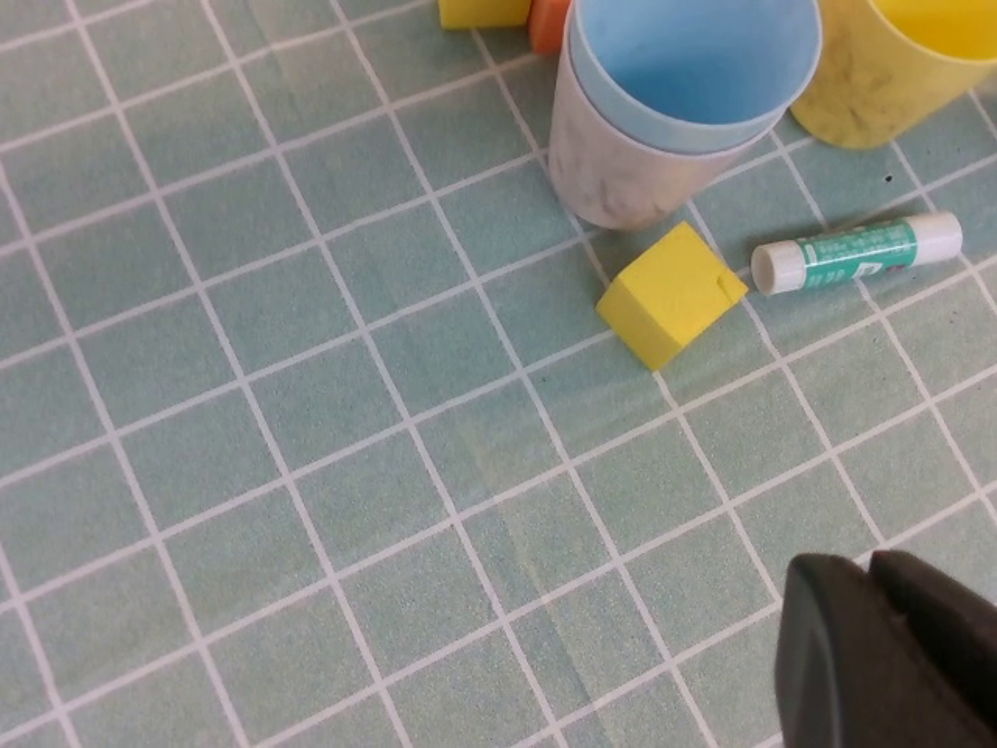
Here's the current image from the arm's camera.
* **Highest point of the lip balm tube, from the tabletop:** 1.9 cm.
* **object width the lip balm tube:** 1.8 cm.
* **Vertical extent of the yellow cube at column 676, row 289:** 3.7 cm.
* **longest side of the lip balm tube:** 8.4 cm.
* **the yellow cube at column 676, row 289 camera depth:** 33.5 cm.
